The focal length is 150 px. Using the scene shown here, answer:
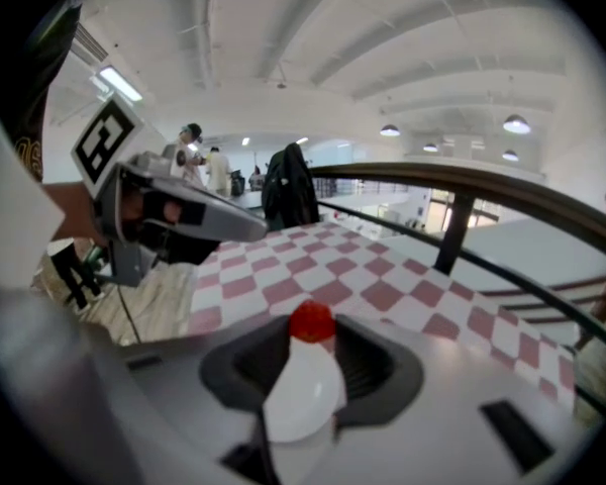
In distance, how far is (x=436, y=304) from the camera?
0.775 feet

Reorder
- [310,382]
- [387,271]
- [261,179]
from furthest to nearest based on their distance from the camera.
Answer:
[261,179], [387,271], [310,382]

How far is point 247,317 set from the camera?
26.4 centimetres

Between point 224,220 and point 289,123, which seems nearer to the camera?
point 224,220

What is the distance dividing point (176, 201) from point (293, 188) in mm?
664

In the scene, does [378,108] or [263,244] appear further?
[378,108]

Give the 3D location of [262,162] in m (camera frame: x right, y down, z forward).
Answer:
(-1.316, -2.549, 4.425)

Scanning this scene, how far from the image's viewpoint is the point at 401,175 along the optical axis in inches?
16.63

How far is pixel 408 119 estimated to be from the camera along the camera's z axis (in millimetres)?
3725

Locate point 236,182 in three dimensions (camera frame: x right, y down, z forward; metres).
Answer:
(-1.070, -0.965, 2.251)

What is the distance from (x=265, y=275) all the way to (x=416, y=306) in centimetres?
36.0

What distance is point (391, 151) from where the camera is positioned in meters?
4.775

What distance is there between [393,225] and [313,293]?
437 millimetres

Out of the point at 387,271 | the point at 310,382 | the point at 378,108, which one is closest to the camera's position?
the point at 310,382

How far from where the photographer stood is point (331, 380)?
15.5 cm

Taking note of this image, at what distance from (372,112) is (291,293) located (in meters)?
5.932

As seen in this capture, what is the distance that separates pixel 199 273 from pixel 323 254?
0.384 meters

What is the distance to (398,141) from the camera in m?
4.485

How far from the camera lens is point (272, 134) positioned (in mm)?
3633

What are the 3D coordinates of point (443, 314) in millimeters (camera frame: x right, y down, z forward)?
(275, 143, 211)

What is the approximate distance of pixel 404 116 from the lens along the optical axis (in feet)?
11.887

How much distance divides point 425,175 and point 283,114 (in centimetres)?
438.8

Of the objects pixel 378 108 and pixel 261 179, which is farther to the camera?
pixel 378 108
